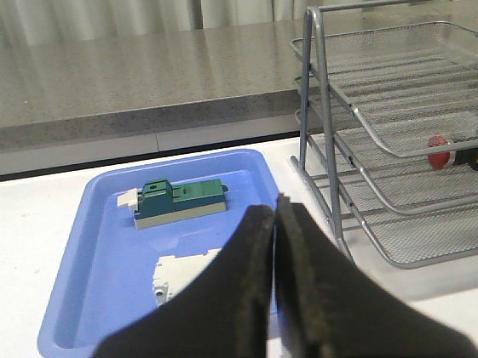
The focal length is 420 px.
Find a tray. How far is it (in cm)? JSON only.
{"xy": [86, 291], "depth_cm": 45.7}
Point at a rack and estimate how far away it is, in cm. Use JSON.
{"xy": [409, 103], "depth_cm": 47.3}
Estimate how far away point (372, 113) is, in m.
0.456
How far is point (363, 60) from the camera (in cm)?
62.6
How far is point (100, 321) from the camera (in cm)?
42.1
